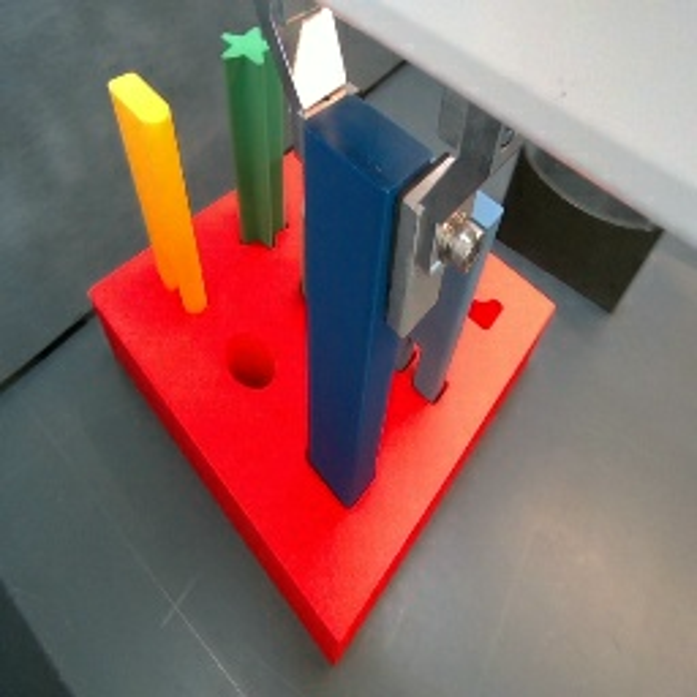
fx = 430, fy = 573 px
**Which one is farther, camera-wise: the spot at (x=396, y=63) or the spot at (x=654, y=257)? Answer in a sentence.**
Of the spot at (x=396, y=63) and the spot at (x=654, y=257), the one sitting further away is the spot at (x=396, y=63).

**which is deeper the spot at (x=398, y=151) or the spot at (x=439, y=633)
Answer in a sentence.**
Between the spot at (x=398, y=151) and the spot at (x=439, y=633), the object deeper in the scene is the spot at (x=439, y=633).

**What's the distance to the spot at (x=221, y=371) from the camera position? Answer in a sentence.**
The image puts the spot at (x=221, y=371) at a depth of 25.8 centimeters.

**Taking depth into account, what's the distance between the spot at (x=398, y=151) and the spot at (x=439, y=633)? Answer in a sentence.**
A straight line from the spot at (x=398, y=151) to the spot at (x=439, y=633) would be 21.1 centimeters long.

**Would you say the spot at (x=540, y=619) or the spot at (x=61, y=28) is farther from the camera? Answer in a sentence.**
Seen from the camera, of the spot at (x=540, y=619) and the spot at (x=61, y=28) the further one is the spot at (x=61, y=28).

